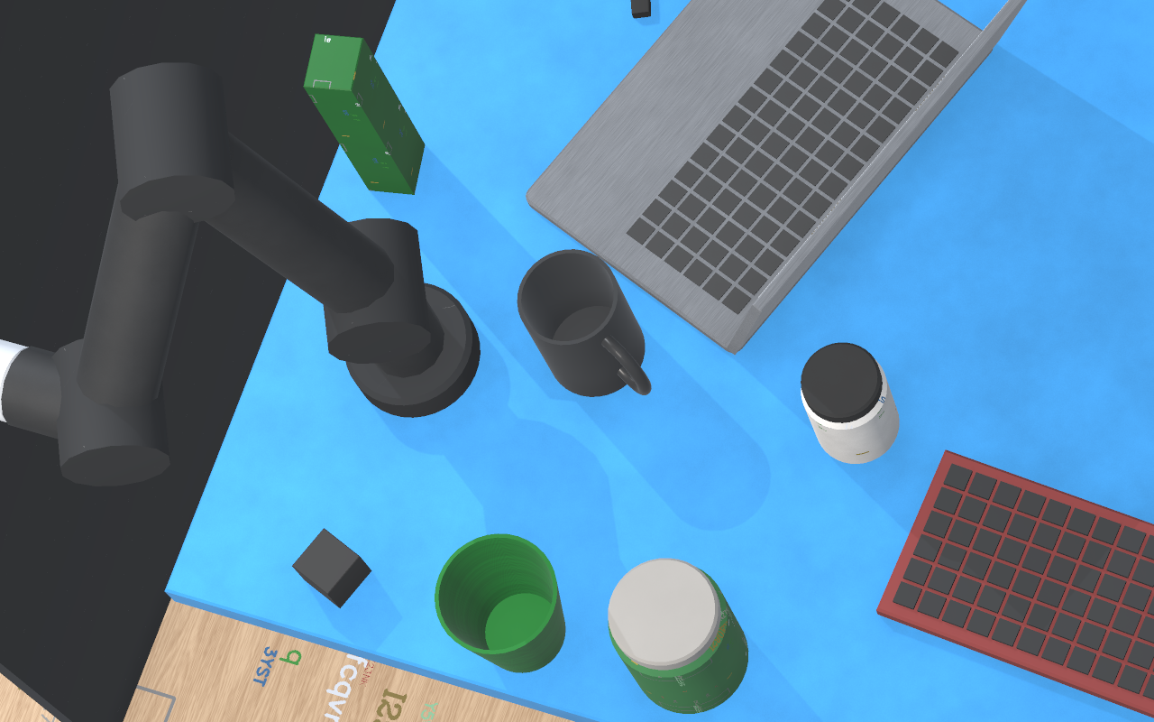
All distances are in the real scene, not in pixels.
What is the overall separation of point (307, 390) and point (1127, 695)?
664mm

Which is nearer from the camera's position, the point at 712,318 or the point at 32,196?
the point at 712,318

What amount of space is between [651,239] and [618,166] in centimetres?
6.7

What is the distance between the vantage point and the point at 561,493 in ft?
9.008

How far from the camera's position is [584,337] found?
8.747 ft

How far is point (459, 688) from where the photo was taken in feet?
11.670

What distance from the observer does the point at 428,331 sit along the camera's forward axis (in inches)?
104.69

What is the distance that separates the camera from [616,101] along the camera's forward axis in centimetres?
283.7

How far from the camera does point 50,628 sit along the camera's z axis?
339.6cm

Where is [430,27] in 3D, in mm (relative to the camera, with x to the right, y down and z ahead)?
(-115, -261, 2905)

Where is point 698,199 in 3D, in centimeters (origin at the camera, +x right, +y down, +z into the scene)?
(9.1, -12.1, 279.3)

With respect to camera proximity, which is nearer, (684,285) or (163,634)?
(684,285)

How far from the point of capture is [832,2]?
2.829 meters

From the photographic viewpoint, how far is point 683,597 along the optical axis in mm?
2569

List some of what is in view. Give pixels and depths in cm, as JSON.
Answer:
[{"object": "jar", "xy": [677, 635], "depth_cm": 256.0}, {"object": "cup", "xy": [502, 602], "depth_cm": 272.0}]

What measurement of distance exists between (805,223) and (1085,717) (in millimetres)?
431

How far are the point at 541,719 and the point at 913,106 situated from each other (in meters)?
0.958

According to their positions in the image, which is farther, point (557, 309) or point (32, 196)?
point (32, 196)
